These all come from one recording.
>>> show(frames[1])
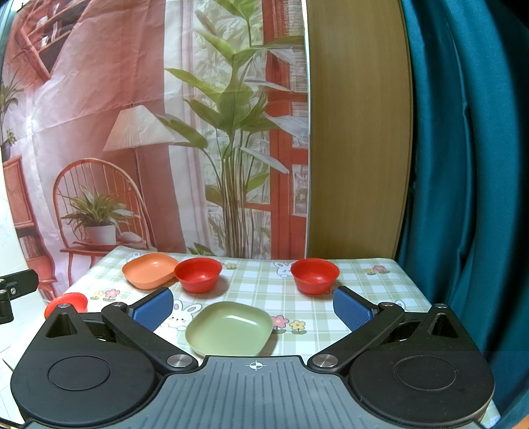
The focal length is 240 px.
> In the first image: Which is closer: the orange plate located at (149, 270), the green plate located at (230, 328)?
The nearer one is the green plate.
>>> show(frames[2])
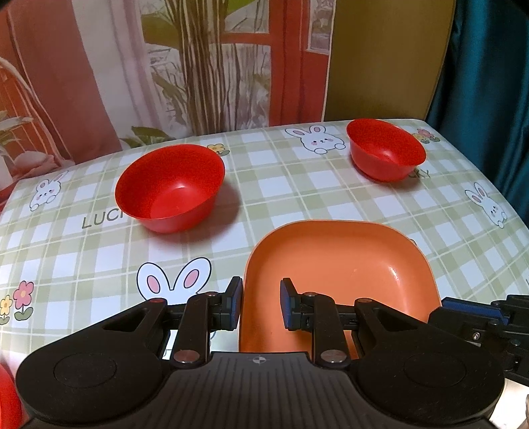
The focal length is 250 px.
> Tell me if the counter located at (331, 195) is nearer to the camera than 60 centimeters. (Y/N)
Y
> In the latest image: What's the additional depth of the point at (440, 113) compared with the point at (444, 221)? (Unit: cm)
Just about 18.2 centimeters.
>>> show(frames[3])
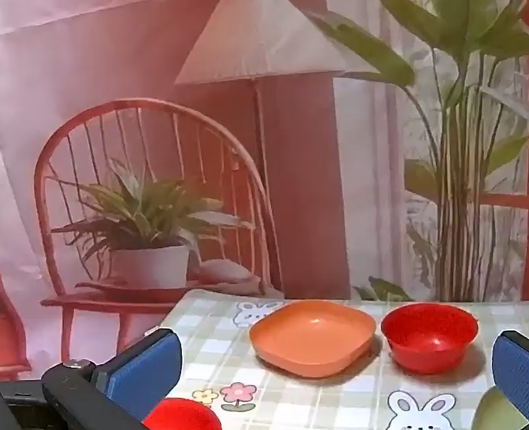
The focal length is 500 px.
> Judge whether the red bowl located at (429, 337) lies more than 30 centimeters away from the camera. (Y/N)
Y
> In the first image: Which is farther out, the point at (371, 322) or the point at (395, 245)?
The point at (395, 245) is farther.
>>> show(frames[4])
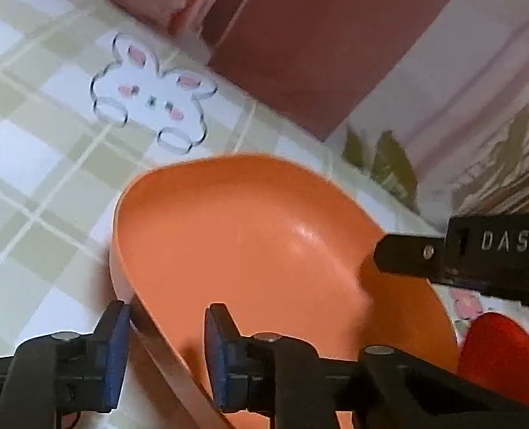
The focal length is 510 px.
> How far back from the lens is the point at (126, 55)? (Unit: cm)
The depth is 29.8 centimeters.
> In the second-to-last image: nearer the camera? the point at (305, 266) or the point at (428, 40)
Should be the point at (428, 40).
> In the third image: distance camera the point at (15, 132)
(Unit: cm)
Estimated at 87.4 centimeters.
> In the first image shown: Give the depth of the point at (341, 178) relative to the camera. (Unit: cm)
Roughly 70.3 centimeters from the viewpoint.
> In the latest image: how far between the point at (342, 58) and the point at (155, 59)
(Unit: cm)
That's roughly 13.5 centimeters.
